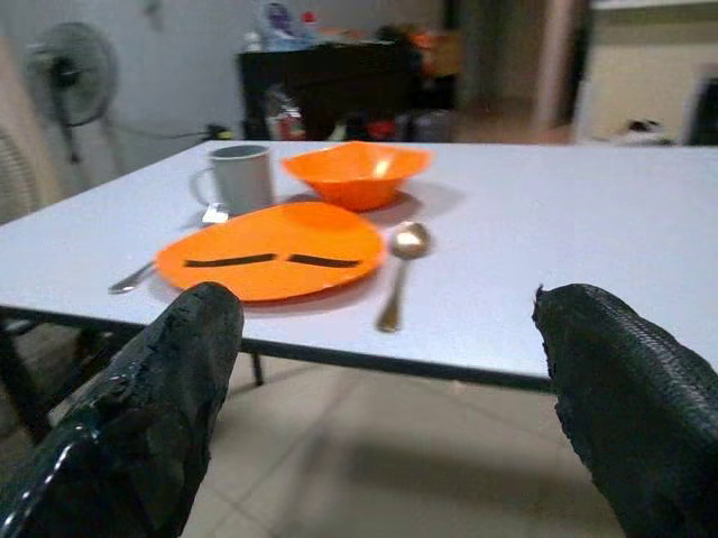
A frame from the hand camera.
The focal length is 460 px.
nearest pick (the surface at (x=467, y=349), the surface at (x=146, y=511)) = surface at (x=146, y=511)
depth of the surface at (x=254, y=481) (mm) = 982
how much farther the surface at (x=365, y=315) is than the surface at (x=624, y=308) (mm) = 299
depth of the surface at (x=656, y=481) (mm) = 65
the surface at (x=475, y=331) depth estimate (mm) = 357
